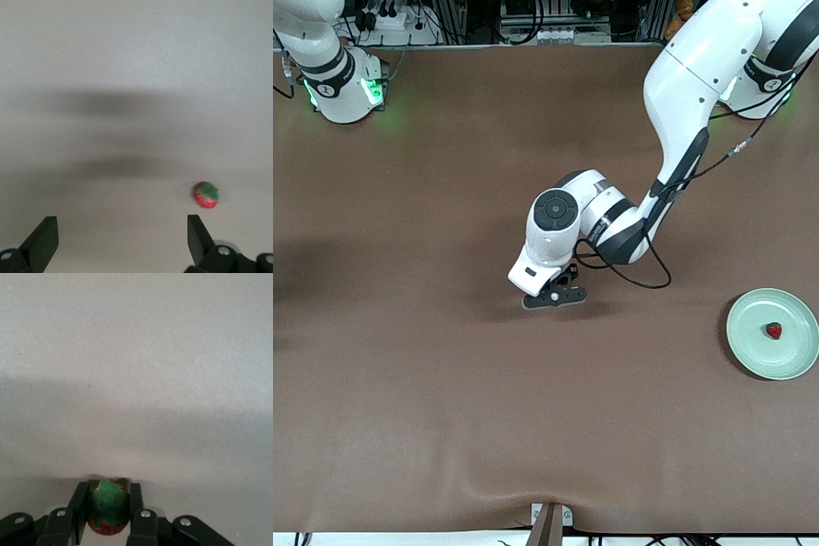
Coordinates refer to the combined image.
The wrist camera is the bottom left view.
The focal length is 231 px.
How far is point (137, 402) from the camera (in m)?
0.16
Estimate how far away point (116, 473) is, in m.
0.16
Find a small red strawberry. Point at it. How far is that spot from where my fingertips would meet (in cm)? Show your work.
Where the fingertips would meet: at (109, 504), depth ≈ 16.4 cm
Small red strawberry: at (108, 517), depth ≈ 13.5 cm
Ahead = object depth - fingertip depth = 13.5 - 16.4 = -2.9 cm
Right of the fingertips ≈ 0.1 cm
Down from the fingertips ≈ -0.4 cm
Distance = √(ahead² + right² + down²) = √((-2.9)² + 0.1² + (-0.4)²) = 2.9 cm
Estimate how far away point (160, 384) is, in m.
0.16
